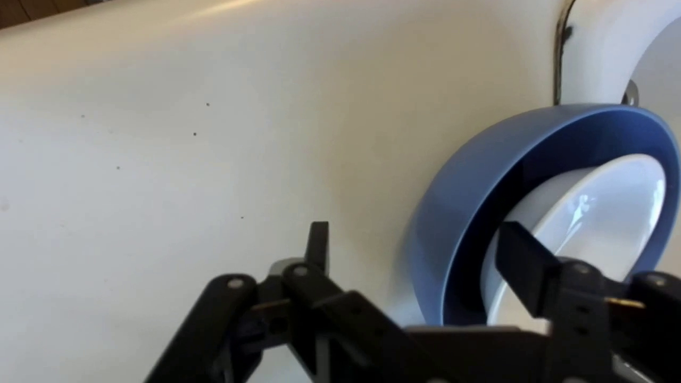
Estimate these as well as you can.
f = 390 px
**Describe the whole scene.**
A black gripper reaches in from the bottom of the view over a smooth, pale surface with a few small dark specks. On the right, a white bowl sits tilted inside a larger blue one, near a curved white edge. A bit of brown shows in the top left corner.

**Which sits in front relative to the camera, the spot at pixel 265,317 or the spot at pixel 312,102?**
The spot at pixel 265,317

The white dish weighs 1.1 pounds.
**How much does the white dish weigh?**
The white dish weighs 1.1 pounds.

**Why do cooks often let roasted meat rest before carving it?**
Resting helps the meat keep its juices instead of losing them when it is cut.

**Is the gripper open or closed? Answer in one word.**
Open

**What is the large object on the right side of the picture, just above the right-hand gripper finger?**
It is a blue bowl with a white bowl resting inside it.

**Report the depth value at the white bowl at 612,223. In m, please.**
0.245 m

